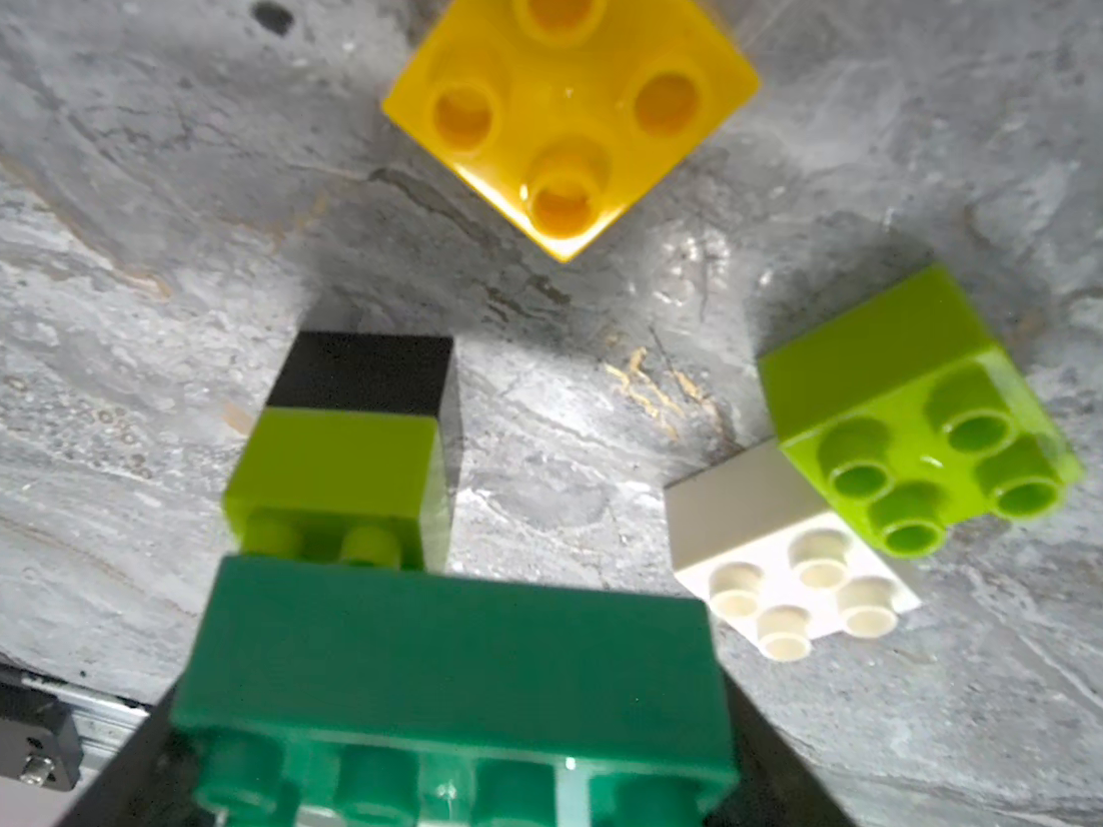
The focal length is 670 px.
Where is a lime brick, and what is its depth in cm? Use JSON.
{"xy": [916, 428], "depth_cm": 10.1}
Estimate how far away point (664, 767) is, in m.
0.067
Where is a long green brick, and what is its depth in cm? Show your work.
Pixel: (401, 699)
Edges: (175, 694), (732, 749)
Size in pixels = sqrt((732 - 175)**2 + (749 - 694)**2) = 560 px
Actual size ~ 5.8 cm
Depth = focal length * actual size / size in pixels = 670 * 5.8 / 560 = 6.9 cm
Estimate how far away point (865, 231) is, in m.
0.104
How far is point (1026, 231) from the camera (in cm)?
10.1
